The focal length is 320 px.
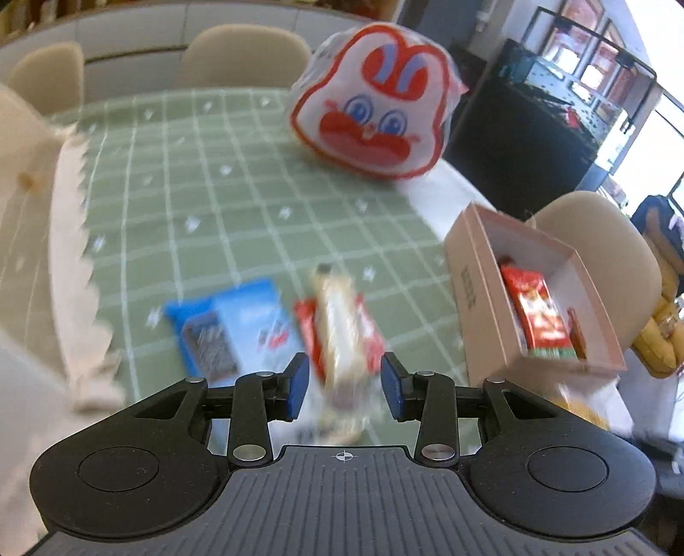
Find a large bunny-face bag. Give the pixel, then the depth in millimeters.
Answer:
(370,101), 343 millimeters

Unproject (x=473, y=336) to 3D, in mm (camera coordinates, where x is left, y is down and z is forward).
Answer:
(-120, 49, 276)

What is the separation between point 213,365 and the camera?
19.2 cm

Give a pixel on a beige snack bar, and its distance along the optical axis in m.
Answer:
[342, 334], 0.221 m

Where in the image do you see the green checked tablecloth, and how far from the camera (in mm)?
(214,193), 324 mm

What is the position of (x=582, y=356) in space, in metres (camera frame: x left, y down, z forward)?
(-0.265, 0.081, 0.272)

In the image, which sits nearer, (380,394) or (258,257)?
(380,394)

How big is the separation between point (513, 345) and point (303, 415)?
0.537 ft

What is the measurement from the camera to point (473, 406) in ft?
0.29

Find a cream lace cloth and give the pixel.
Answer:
(73,257)

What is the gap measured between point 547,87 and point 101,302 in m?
2.50

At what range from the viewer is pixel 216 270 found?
0.26 metres

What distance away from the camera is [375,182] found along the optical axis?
0.43m

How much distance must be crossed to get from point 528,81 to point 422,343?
7.811 feet

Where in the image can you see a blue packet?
(231,329)

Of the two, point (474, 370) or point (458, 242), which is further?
point (458, 242)

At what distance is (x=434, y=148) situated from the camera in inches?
15.51

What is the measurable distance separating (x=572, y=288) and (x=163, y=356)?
1.574 feet

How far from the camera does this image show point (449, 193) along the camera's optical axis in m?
0.47

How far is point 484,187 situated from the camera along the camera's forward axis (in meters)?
2.10

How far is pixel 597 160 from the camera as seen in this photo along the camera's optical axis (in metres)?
1.33

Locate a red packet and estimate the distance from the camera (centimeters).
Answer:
(310, 338), 23.8 centimeters

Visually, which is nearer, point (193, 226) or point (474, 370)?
point (474, 370)
